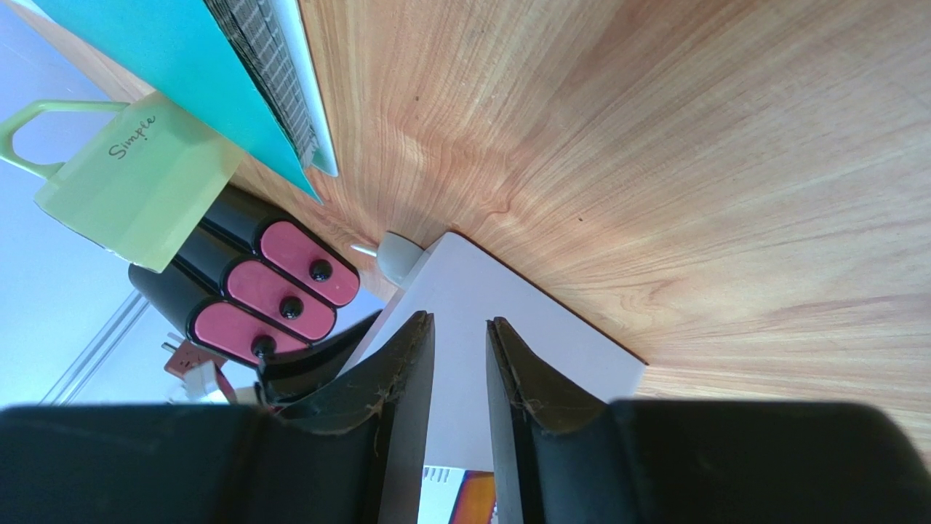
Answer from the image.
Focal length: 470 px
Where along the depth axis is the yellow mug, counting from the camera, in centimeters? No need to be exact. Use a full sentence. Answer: The estimated depth of the yellow mug from the camera is 29 cm.
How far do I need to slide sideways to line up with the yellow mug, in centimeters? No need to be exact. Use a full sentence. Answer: Lining my fingers up with the yellow mug takes a sideways move of 20 cm left.
